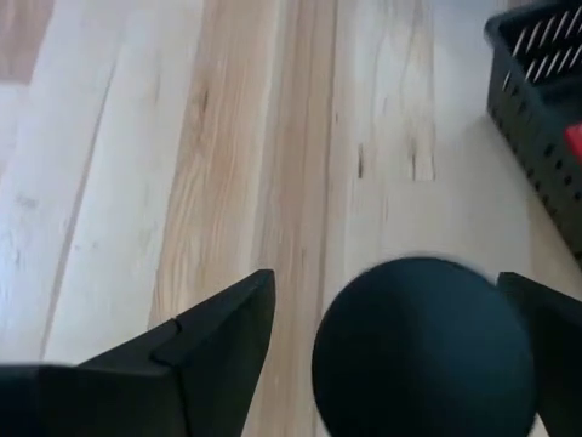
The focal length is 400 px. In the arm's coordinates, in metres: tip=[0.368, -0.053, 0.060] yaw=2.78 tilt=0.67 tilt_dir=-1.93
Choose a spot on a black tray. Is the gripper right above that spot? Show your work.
Black tray: at (532, 112)
Spot straight below the gripper: (388, 287)
Gap right in the image ~ 0.061 m
Gap up in the image ~ 0.071 m
Image right, in the arm's axes = (cos(yaw), sin(yaw)) = (cos(2.78), sin(2.78)) = (-0.935, 0.354)
Image up, in the arm's axes = (-sin(yaw), cos(yaw)) = (-0.354, -0.935)
Move = gap right * image right + gap up * image up = 0.061 * (-0.935, 0.354) + 0.071 * (-0.354, -0.935) = (-0.082, -0.045) m
New position = tip + move = (0.368, -0.053) + (-0.082, -0.045) = (0.286, -0.098) m
Length of the move = sqrt((-0.082)**2 + (-0.045)**2) = 0.094 m
Lined up (within 0.02 m)? 0.094 >= 0.02, so no
